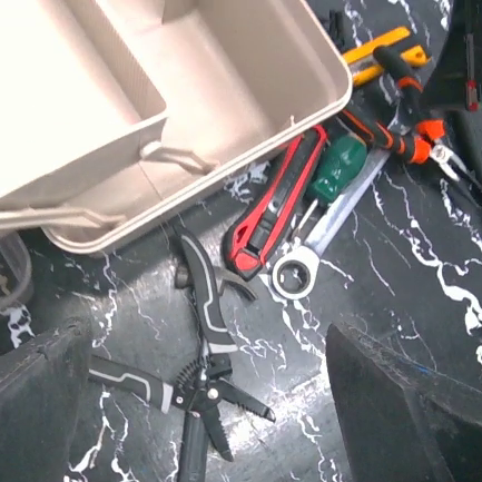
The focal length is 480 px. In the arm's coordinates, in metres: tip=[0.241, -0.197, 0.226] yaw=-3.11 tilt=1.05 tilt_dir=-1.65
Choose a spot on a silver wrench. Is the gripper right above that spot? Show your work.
Silver wrench: pixel (303, 258)
Where the gripper would land: (154, 343)
Error right in the image ≈ 0.119 m
Error up in the image ≈ 0.069 m
Image right, in the arm's axes = (cos(yaw), sin(yaw)) = (cos(-3.11), sin(-3.11)) = (-1.000, -0.032)
Image up, in the arm's axes = (-sin(yaw), cos(yaw)) = (0.032, -1.000)
Move = error right × image right + error up × image up = 0.119 × (-1.000, -0.032) + 0.069 × (0.032, -1.000) = (-0.117, -0.073) m
Target = tip + move = (0.241, -0.197) + (-0.117, -0.073) = (0.124, -0.270) m
Length of the move = √((-0.117)² + (-0.073)²) = 0.138 m
Lined up (within 0.02 m)? 0.138 ≥ 0.02, so no
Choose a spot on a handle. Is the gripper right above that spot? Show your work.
Handle: pixel (194, 442)
Where the gripper would land: (154, 343)
Error right in the image ≈ 0.029 m
Error up in the image ≈ -0.071 m
Image right, in the arm's axes = (cos(yaw), sin(yaw)) = (cos(-3.11), sin(-3.11)) = (-1.000, -0.032)
Image up, in the arm's axes = (-sin(yaw), cos(yaw)) = (0.032, -1.000)
Move = error right × image right + error up × image up = 0.029 × (-1.000, -0.032) + (-0.071) × (0.032, -1.000) = (-0.031, 0.070) m
Target = tip + move = (0.241, -0.197) + (-0.031, 0.070) = (0.210, -0.127) m
Length of the move = √((-0.031)² + 0.070²) = 0.077 m
Lined up (within 0.02 m)? 0.077 ≥ 0.02, so no
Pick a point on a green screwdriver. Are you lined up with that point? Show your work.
Green screwdriver: pixel (345, 155)
Where the gripper would land: (154, 343)
Error right in the image ≈ 0.147 m
Error up in the image ≈ 0.149 m
Image right, in the arm's axes = (cos(yaw), sin(yaw)) = (cos(-3.11), sin(-3.11)) = (-1.000, -0.032)
Image up, in the arm's axes = (-sin(yaw), cos(yaw)) = (0.032, -1.000)
Move = error right × image right + error up × image up = 0.147 × (-1.000, -0.032) + 0.149 × (0.032, -1.000) = (-0.142, -0.154) m
Target = tip + move = (0.241, -0.197) + (-0.142, -0.154) = (0.099, -0.351) m
Length of the move = √((-0.142)² + (-0.154)²) = 0.209 m
Lined up (within 0.02 m)? 0.209 ≥ 0.02, so no
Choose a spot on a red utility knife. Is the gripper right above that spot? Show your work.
Red utility knife: pixel (256, 234)
Where the gripper would land: (154, 343)
Error right in the image ≈ 0.076 m
Error up in the image ≈ 0.084 m
Image right, in the arm's axes = (cos(yaw), sin(yaw)) = (cos(-3.11), sin(-3.11)) = (-1.000, -0.032)
Image up, in the arm's axes = (-sin(yaw), cos(yaw)) = (0.032, -1.000)
Move = error right × image right + error up × image up = 0.076 × (-1.000, -0.032) + 0.084 × (0.032, -1.000) = (-0.073, -0.086) m
Target = tip + move = (0.241, -0.197) + (-0.073, -0.086) = (0.168, -0.283) m
Length of the move = √((-0.073)² + (-0.086)²) = 0.113 m
Lined up (within 0.02 m)? 0.113 ≥ 0.02, so no
